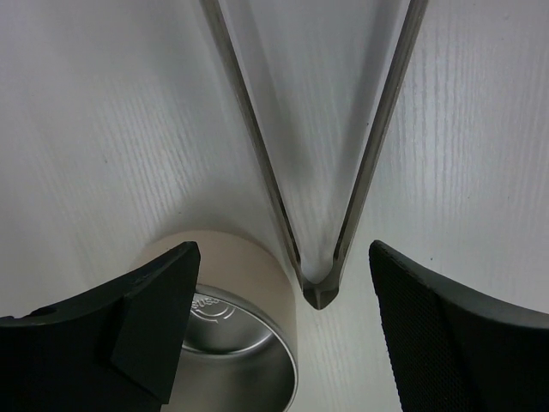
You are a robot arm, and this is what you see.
Input: camera distance: the spot at [406, 164] less than the spot at [210, 278]?
Output: no
Input: camera distance: the spot at [113, 77] less than the spot at [286, 289]?
Output: yes
Input: Please give distance of the spot at [210, 278] from the spot at [435, 258]. Give it in centimetres. Leave out the unit.
Output: 14.2
Input: I want to know how far the spot at [270, 273] is from the camera. Give it in centimetres. Leave out the unit.
Output: 19.5
